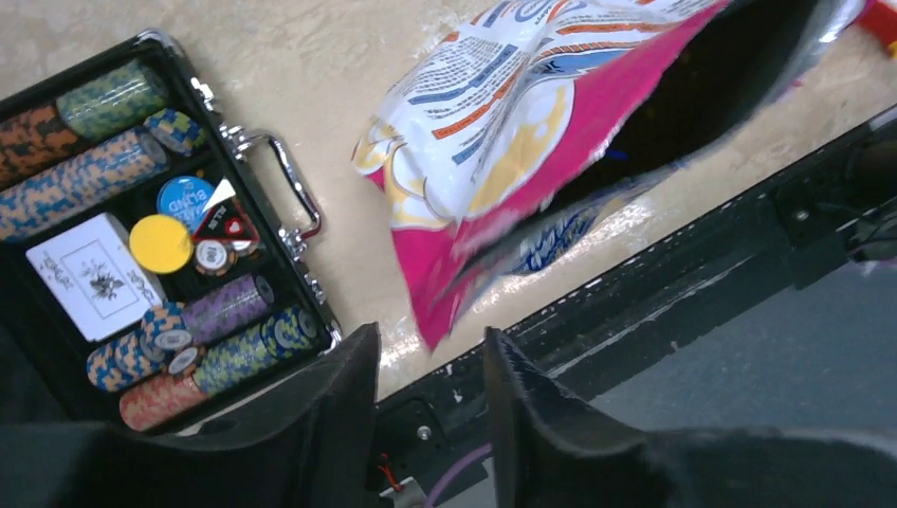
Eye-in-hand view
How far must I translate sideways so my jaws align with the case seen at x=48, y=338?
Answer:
33.3 centimetres to the left.
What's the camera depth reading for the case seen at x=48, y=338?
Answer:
37.6 centimetres.
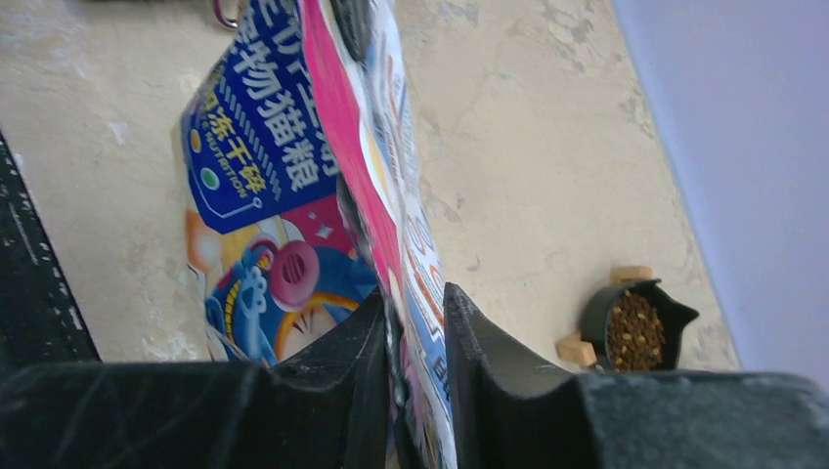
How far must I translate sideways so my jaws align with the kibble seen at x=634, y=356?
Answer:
25.0 centimetres to the right.
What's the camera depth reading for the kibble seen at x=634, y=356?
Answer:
49.1 centimetres.
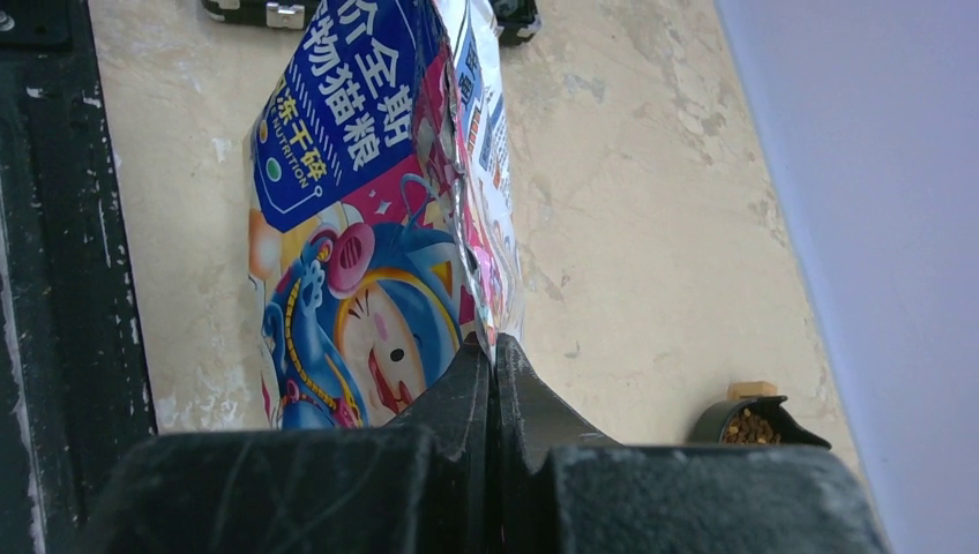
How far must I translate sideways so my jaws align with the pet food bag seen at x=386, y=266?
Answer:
4.2 centimetres to the left.
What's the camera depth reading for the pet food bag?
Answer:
19.8 centimetres.
